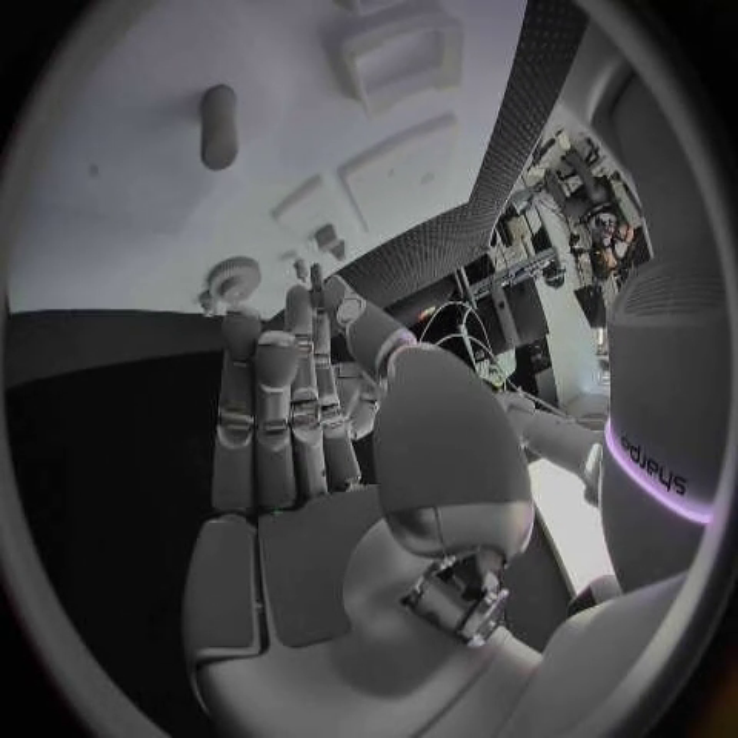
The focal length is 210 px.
What's the camera's distance to the surface at <520, 312>? A rough figure will do.
107 centimetres.

depth from camera for the surface at <220, 212>
A rough figure will do.
12 centimetres.

Compute the depth of the surface at <386, 245> in camera coordinates. A rough figure will do.
32 centimetres.

Estimate depth: the surface at <197, 320>. A rough figure will do.
24 centimetres.

